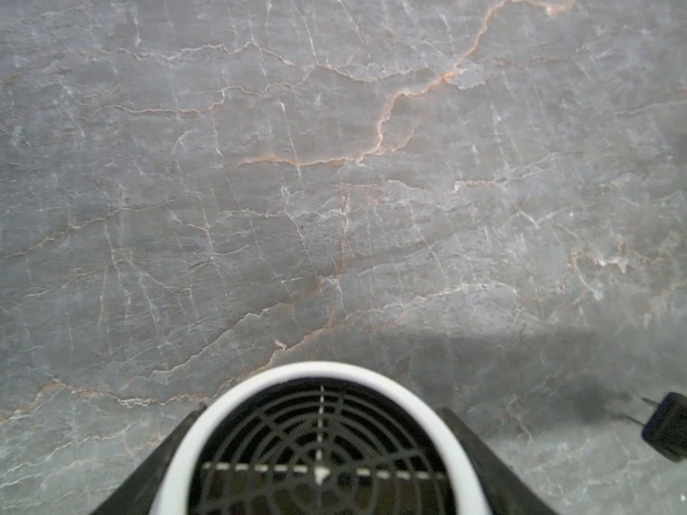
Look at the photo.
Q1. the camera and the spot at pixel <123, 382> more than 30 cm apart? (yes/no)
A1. no

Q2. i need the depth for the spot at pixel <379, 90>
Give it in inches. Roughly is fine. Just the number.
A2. 7

